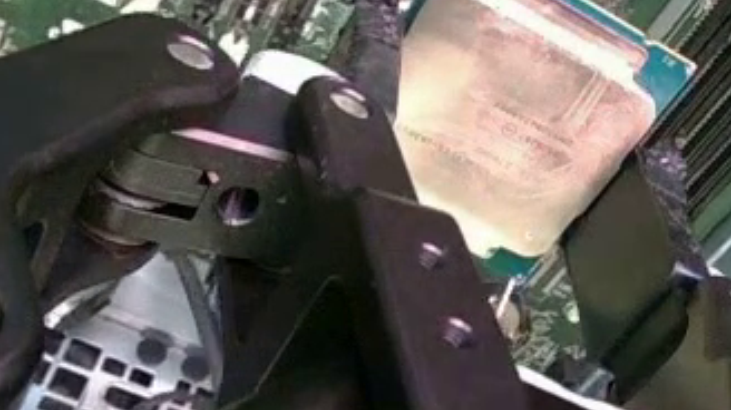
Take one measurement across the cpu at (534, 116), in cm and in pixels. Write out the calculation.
True size ≈ 4.4 cm
Edge pixels: (409, 15), (610, 178)
Size in pixels = √((610 − 409)² + (178 − 15)²) = 259 px
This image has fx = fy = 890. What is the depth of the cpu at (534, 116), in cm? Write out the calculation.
Depth = focal length × true size / size in pixels = 890 × 4.4 / 259 = 15.1 cm
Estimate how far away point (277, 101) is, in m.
0.114
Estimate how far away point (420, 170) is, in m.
0.149
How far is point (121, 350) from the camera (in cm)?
31.2
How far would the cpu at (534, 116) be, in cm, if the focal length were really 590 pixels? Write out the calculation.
Depth = focal length × true size / size in pixels = 590 × 4.4 / 259 = 10.0 cm
